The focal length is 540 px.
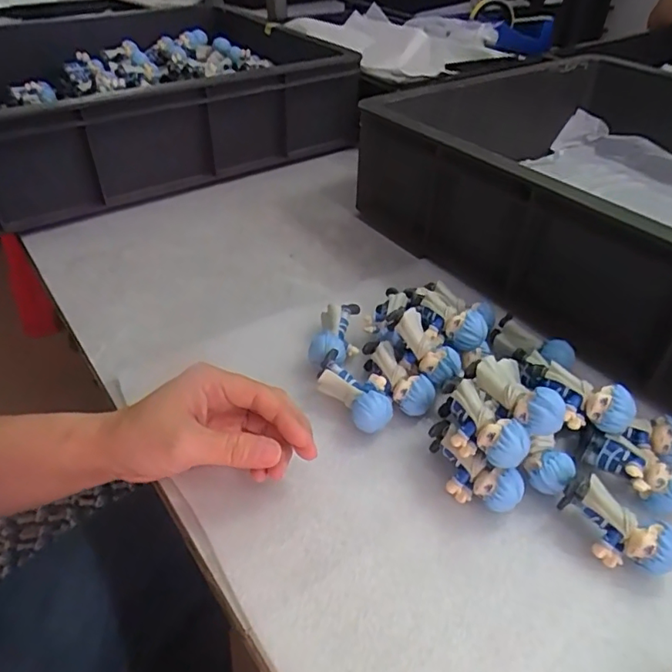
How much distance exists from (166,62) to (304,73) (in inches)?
8.70

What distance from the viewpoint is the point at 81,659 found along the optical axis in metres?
0.464

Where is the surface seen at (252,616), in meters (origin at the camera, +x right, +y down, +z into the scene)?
(-0.043, 0.143, 0.274)

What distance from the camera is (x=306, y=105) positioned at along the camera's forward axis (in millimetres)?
786

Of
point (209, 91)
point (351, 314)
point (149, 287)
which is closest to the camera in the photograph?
point (351, 314)

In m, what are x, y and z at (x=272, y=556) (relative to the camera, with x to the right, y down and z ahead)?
(-0.035, 0.122, 0.299)

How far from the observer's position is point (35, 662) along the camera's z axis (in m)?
0.453

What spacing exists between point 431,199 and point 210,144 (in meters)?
0.286

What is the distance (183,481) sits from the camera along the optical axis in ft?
1.094

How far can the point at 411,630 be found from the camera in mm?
271

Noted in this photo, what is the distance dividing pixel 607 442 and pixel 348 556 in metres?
0.174

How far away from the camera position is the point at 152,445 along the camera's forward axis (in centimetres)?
29.3

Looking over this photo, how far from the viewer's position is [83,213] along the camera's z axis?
0.581 m

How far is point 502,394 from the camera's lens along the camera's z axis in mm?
321

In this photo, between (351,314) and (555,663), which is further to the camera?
(351,314)

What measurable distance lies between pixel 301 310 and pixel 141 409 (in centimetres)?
19.3

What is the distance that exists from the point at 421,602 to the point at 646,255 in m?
0.268

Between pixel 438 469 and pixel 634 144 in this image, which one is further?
pixel 634 144

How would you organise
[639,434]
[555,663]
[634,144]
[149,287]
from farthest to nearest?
1. [634,144]
2. [149,287]
3. [639,434]
4. [555,663]

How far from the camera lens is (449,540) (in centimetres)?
31.0

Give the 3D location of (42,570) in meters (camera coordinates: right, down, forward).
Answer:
(-0.258, 0.206, 0.472)

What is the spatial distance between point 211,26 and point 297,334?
754 mm

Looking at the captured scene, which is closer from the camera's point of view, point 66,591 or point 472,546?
point 472,546
